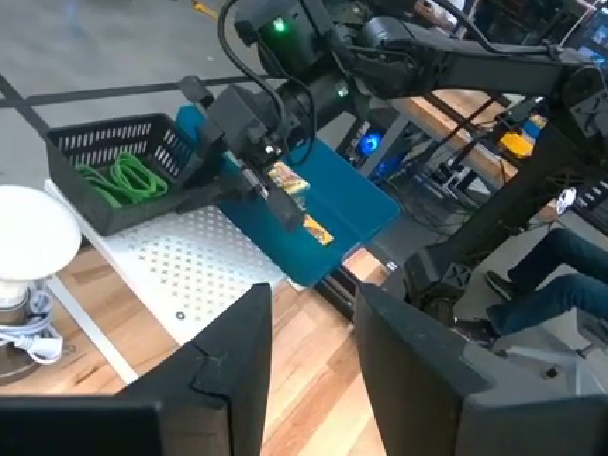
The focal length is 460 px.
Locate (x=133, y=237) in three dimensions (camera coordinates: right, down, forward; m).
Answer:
(-0.168, 0.009, 0.436)

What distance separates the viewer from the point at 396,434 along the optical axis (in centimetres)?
8.2

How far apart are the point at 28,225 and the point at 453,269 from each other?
1.664 feet

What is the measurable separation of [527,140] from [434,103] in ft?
1.28

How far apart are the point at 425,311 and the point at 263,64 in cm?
39.7

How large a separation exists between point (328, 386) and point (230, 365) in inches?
22.66

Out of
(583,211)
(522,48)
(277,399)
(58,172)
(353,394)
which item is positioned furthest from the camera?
(583,211)

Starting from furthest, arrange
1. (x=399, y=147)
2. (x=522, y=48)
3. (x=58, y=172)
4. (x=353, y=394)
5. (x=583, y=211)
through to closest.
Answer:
(x=399, y=147) → (x=583, y=211) → (x=353, y=394) → (x=522, y=48) → (x=58, y=172)

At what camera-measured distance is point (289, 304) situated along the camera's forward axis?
682 millimetres

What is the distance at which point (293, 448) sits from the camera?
1.695ft

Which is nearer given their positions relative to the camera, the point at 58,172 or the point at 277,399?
the point at 58,172

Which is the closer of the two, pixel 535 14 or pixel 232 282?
pixel 232 282

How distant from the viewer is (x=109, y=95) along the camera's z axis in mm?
2410

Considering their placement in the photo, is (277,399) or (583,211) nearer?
(277,399)

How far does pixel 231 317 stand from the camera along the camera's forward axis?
85 millimetres

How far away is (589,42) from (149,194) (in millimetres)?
3190

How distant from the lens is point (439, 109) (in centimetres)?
192.3

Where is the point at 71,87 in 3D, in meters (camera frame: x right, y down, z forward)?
(-1.215, -0.730, 2.284)

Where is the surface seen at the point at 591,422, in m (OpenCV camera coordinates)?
(0.024, 0.016, 0.039)

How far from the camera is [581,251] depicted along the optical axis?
2.28 meters

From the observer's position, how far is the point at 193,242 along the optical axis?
47.0cm

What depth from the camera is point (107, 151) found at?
0.47 meters

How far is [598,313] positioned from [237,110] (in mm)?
2205
